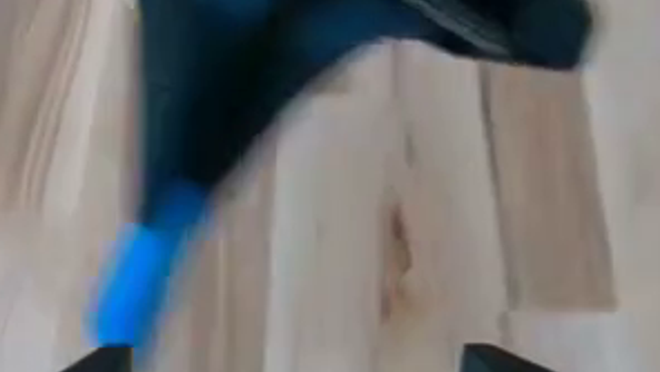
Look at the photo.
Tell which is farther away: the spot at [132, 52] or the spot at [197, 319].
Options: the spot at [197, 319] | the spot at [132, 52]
the spot at [132, 52]
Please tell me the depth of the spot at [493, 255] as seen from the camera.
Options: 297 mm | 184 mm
297 mm
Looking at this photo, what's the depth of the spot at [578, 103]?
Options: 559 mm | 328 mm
328 mm
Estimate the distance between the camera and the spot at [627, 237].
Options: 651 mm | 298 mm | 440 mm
298 mm
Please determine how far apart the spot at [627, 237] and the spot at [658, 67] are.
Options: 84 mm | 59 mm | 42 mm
84 mm
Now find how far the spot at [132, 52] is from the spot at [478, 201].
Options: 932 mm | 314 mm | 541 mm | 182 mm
182 mm
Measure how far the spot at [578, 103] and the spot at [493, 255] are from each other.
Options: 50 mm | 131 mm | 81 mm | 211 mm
81 mm
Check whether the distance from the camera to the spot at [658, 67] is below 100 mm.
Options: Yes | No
No
